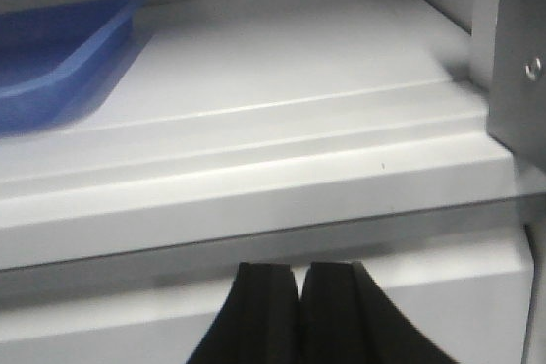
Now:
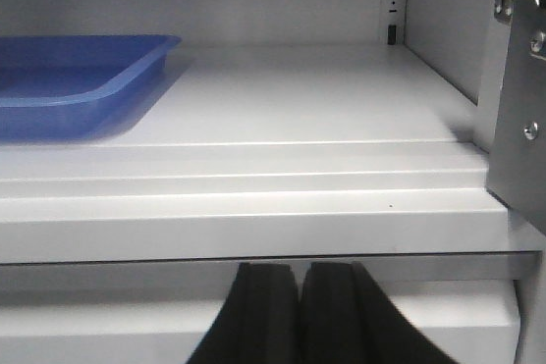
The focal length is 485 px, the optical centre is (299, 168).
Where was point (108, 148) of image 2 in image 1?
[78, 133]
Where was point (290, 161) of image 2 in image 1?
[273, 125]
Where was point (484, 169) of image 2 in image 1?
[484, 111]
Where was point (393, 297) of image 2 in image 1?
[398, 256]
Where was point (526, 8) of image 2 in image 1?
out of view
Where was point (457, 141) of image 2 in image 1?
[452, 81]
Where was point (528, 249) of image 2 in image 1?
[538, 192]
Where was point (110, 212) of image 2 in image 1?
[85, 208]
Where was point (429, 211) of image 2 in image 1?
[427, 166]
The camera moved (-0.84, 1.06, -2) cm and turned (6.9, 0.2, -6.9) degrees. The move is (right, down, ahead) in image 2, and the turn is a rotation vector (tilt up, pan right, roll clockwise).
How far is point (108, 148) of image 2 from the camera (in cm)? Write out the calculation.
Same point in image 1: (78, 133)
Lens distortion: small
Corrected for the turn = (78, 133) rotated by (-6.9, -0.2, 6.9) degrees = (79, 165)
Parallax in x = 79 - 108 = -29 px
Pixels from centre = 79 - 299 = -220 px
Depth = (focal length × move right - pixels from centre × move ahead) / parallax = (485 × (-0.84) - (-220) × (-2)) / (-29) = (-407.4 - 440) / (-29) = -847.4 / (-29) = 29.2 cm
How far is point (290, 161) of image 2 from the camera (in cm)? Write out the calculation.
Same point in image 1: (273, 125)
Lens distortion: small
Corrected for the turn = (273, 125) rotated by (-6.9, -0.2, 6.9) degrees = (273, 180)
Parallax in y = 180 - 161 = 19 px
Pixels from centre = 180 - 168 = 12 px
Depth = (focal length × move down - pixels from centre × move ahead) / parallax = (485 × 1.06 - 12 × (-2)) / 19 = (514.1 - (-24)) / 19 = 538.1 / 19 = 28.3 cm
